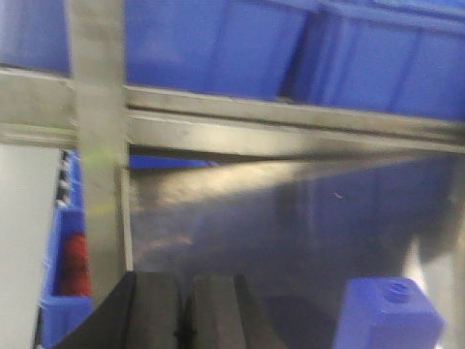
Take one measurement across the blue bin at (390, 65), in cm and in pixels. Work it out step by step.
Real size ≈ 14.6 cm
Edge pixels: (385, 110), (397, 11)
Size in the image = √((397 − 385)² + (110 − 11)²) = 100 px
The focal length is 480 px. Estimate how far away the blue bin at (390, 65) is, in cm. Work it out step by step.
Depth = focal length × real size / size in the image = 480 × 14.6 / 100 = 70.1 cm
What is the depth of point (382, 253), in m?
0.466
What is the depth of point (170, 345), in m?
0.088
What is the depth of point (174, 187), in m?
0.588
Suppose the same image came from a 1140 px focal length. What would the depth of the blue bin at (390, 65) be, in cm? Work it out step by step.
Depth = focal length × real size / size in the image = 1140 × 14.6 / 100 = 166.4 cm
